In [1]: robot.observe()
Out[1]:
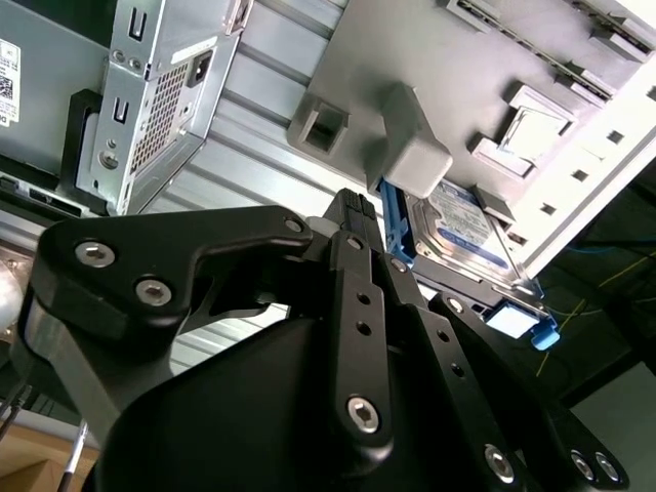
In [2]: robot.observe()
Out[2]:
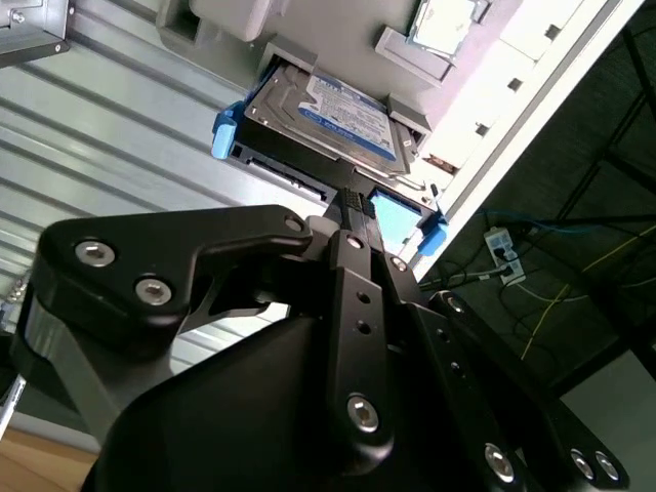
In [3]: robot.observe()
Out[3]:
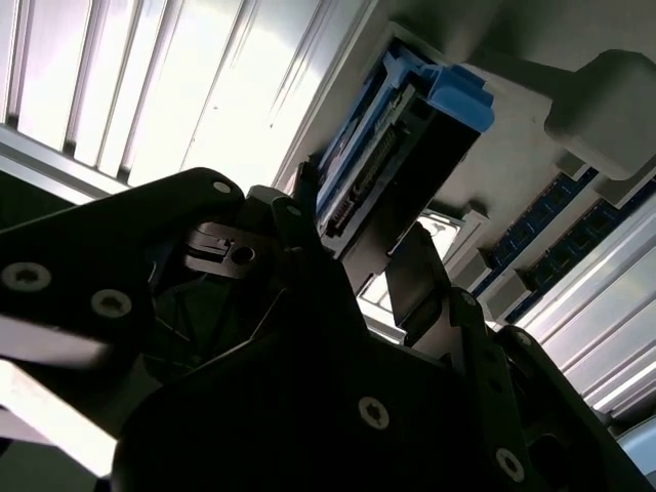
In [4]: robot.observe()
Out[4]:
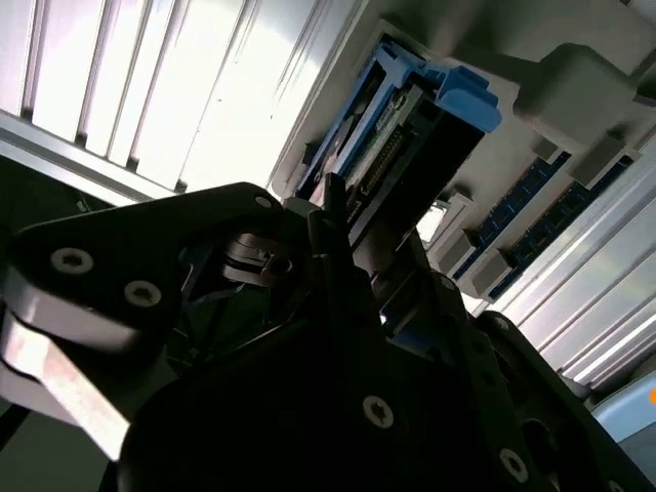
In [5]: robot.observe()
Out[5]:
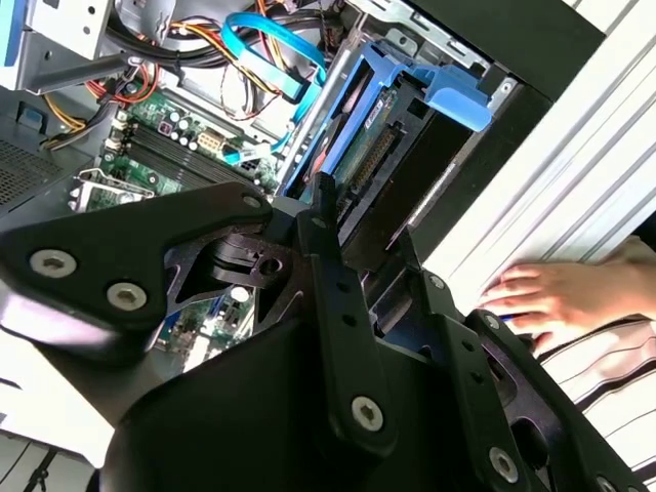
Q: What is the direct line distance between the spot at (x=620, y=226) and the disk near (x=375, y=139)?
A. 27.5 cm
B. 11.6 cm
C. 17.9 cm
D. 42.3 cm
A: D
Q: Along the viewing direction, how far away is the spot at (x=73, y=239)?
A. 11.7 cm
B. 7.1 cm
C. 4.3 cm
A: B
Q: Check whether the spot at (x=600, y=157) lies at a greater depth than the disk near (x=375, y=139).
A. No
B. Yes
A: B
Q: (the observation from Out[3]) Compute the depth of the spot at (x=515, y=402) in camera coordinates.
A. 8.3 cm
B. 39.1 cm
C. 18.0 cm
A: A
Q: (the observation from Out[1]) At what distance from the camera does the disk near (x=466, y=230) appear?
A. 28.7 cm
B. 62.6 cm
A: A
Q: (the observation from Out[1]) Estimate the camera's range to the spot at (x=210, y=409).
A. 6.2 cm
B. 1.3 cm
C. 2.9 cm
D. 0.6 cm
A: A
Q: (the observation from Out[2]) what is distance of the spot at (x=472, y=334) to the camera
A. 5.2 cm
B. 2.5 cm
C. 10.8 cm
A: C
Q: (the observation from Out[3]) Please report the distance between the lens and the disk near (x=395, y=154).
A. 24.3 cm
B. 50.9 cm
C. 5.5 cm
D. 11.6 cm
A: D
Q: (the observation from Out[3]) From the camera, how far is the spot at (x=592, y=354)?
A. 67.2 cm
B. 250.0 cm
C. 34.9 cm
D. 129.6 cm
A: C
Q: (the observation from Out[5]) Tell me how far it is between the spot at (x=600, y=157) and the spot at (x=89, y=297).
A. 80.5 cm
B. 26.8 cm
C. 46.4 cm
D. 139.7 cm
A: C
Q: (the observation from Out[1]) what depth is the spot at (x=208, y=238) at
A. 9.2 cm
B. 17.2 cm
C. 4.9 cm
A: A
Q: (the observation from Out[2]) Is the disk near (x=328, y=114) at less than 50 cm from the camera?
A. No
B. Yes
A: B
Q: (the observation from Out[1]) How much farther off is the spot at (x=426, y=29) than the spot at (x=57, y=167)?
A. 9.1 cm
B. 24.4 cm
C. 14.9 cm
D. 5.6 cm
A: A
